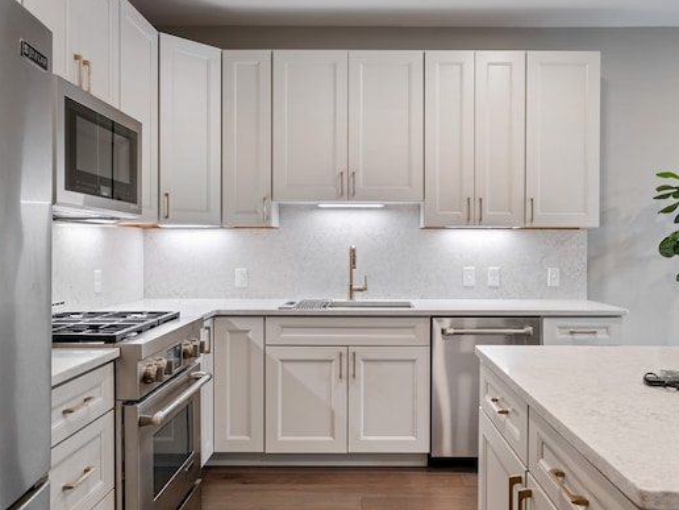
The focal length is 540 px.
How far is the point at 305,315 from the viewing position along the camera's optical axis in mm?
2968

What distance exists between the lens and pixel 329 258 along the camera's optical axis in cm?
351

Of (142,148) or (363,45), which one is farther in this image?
(363,45)

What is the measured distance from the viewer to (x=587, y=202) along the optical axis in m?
3.09

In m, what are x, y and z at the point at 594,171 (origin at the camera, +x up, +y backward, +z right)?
(0.48, -3.09, 1.48)

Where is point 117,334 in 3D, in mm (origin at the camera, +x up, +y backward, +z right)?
(-263, -1847, -736)

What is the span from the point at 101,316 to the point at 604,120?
124 inches

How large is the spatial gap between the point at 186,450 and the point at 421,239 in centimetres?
188

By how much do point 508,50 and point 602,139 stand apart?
0.84 m

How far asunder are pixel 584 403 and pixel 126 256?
2830 mm

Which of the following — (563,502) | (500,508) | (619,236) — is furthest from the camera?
(619,236)

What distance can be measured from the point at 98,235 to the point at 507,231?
2406mm

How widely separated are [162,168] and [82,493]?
1.81 m

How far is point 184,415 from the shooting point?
2338 mm

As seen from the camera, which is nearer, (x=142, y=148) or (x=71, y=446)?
(x=71, y=446)

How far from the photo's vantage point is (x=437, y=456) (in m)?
2.96

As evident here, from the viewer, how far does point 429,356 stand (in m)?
2.94

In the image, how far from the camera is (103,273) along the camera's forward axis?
2977mm

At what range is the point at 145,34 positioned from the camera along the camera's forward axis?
281 cm

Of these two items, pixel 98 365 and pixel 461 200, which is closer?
pixel 98 365

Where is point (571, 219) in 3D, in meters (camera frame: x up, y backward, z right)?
(0.21, -3.10, 1.36)

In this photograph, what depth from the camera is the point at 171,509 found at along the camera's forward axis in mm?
2141

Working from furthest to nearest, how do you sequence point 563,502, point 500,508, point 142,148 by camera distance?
1. point 142,148
2. point 500,508
3. point 563,502
